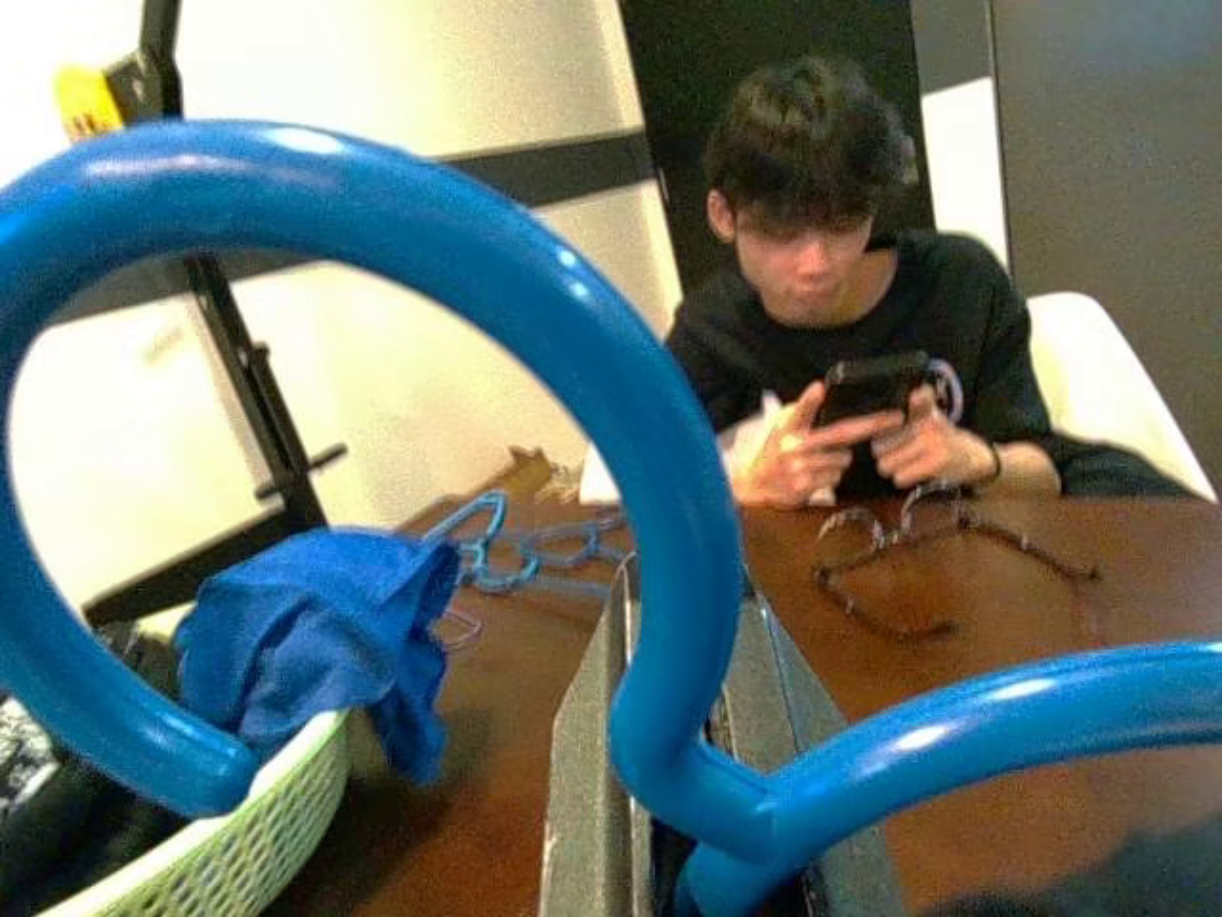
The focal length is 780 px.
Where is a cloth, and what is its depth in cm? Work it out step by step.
Position in the image: (312, 629)
Edge pixels: (182, 623), (443, 663)
Apparent size = sqrt((443 - 182)^2 + (663 - 623)^2) = 264 px
Real size ≈ 14.4 cm
Depth = focal length * real size / apparent size = 780 * 14.4 / 264 = 42.5 cm
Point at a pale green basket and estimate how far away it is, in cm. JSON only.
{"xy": [226, 864], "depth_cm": 34.4}
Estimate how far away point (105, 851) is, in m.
0.37
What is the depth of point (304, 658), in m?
0.41
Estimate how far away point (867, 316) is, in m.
0.78
